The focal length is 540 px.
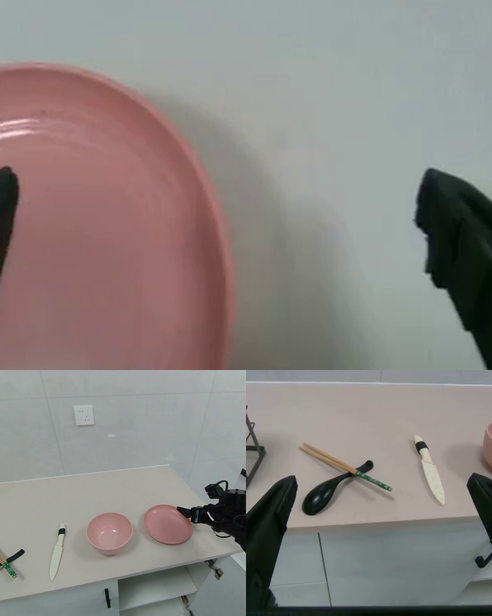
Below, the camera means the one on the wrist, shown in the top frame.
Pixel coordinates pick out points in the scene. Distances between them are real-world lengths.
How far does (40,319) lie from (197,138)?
86mm

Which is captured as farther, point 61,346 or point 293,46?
point 293,46

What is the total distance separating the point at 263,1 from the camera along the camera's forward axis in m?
0.227

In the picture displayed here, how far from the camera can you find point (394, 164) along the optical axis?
0.606ft

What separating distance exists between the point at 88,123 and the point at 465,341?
137mm

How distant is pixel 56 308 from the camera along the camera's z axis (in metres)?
0.178

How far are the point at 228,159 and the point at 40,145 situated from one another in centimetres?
6.9

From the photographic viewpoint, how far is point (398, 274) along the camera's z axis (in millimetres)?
167

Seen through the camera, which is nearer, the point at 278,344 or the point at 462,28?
the point at 278,344

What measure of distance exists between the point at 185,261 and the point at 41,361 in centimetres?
6.1

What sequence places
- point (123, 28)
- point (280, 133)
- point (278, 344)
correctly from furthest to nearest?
point (123, 28) > point (280, 133) > point (278, 344)

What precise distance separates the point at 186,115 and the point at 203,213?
55mm

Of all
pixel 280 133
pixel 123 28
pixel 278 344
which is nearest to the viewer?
pixel 278 344

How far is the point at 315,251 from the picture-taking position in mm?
174

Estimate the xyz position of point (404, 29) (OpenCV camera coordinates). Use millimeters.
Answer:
(58, -58, 210)

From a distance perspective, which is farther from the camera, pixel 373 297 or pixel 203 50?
pixel 203 50

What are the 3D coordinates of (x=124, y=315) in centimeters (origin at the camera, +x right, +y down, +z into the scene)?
(-4.1, 4.3, 17.3)

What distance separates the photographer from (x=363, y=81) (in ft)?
0.662

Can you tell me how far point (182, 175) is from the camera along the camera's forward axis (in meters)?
0.170

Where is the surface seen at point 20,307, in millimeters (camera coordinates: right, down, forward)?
(-80, 43, 180)

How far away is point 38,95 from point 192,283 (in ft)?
0.297

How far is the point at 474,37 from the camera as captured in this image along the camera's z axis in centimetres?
20.4

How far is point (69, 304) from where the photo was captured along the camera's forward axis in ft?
0.585
